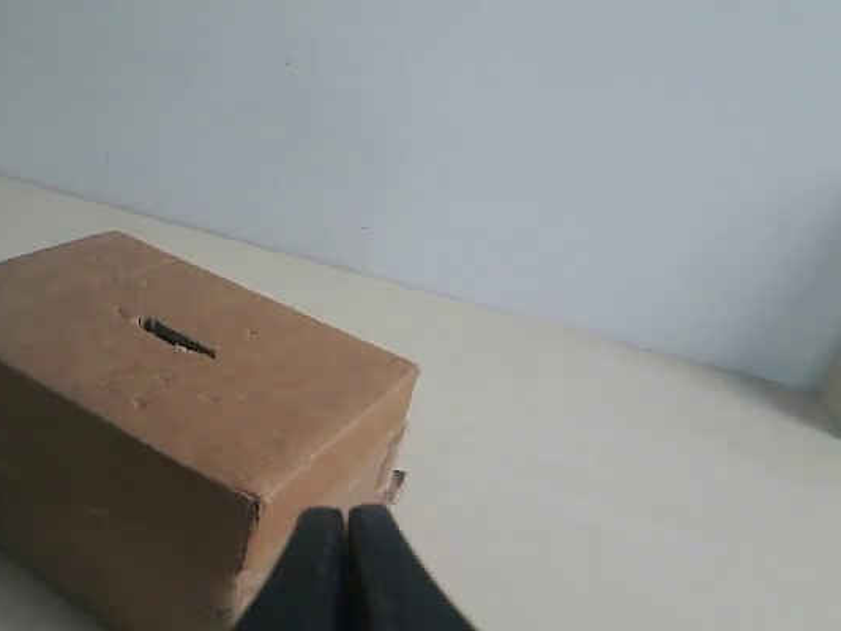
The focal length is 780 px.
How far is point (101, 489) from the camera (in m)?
0.294
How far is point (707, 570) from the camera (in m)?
0.436
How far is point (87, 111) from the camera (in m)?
0.723
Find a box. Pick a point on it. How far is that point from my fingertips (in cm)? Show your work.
Where the fingertips would meet: pixel (343, 566), depth ≈ 12.0 cm
Box: pixel (131, 418), depth ≈ 28.4 cm
Ahead = object depth − fingertip depth = 28.4 − 12.0 = 16.4 cm
Right of the fingertips ≈ -7.5 cm
Down from the fingertips ≈ -0.8 cm
Total distance = √(ahead² + right² + down²) = √(16.4² + (-7.5)² + (-0.8)²) = 18.1 cm
